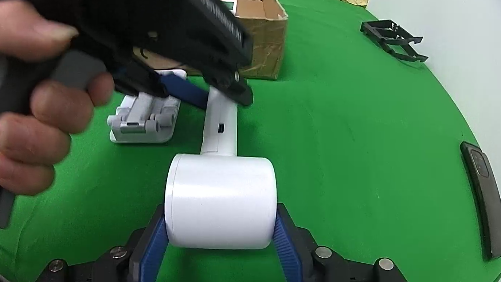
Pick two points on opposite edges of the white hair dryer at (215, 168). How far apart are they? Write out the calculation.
True size: about 5.4 cm
Edge pixels: (169, 167), (274, 171)
Size in pixels = sqrt((274 - 169)^2 + (171 - 167)^2) = 105 px
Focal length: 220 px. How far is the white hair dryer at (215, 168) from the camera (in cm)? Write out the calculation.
Distance from the camera = focal length * true size / size in pixels = 220 * 5.4 / 105 = 11.3 cm
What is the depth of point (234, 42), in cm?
9.7
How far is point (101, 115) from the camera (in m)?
0.231
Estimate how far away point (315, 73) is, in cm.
27.2
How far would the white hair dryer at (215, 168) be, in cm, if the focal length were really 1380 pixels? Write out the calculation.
Distance from the camera = focal length * true size / size in pixels = 1380 * 5.4 / 105 = 71.0 cm
